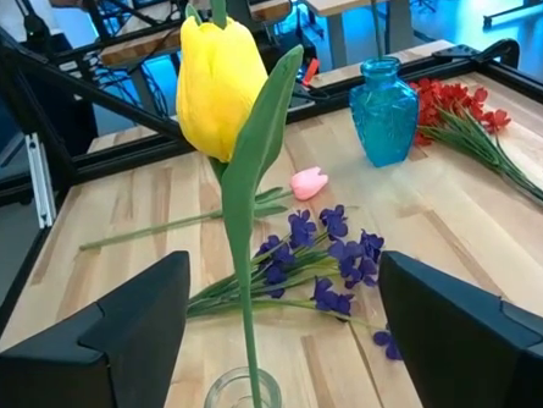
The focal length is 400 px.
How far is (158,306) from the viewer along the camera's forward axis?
3.07 inches

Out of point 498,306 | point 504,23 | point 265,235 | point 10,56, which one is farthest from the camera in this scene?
point 504,23

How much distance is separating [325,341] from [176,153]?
44.6 centimetres

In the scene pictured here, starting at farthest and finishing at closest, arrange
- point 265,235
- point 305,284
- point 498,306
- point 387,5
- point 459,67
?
point 387,5, point 459,67, point 265,235, point 305,284, point 498,306

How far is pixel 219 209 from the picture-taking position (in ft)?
1.725

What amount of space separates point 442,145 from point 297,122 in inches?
9.48

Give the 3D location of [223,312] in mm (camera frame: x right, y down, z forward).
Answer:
(-47, 105, 385)

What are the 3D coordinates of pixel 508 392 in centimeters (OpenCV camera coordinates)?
(3.7, 2.9, 6.2)

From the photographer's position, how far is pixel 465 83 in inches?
25.70

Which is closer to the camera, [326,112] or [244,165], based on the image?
[244,165]

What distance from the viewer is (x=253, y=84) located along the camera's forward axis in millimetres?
131

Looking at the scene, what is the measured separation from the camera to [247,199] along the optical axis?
0.468 feet

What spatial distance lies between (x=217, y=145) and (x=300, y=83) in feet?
1.988

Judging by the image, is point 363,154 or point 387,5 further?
point 387,5

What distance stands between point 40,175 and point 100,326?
0.636m

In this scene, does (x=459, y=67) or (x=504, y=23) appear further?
(x=504, y=23)

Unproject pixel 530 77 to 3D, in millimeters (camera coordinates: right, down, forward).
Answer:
(379, -185, 590)

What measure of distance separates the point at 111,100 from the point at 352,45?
2443 mm

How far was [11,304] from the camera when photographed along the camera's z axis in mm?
461

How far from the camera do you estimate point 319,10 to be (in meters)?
1.319

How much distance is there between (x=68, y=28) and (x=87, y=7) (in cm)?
19.3

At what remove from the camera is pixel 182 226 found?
1.685 feet

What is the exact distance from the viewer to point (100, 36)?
163.8cm
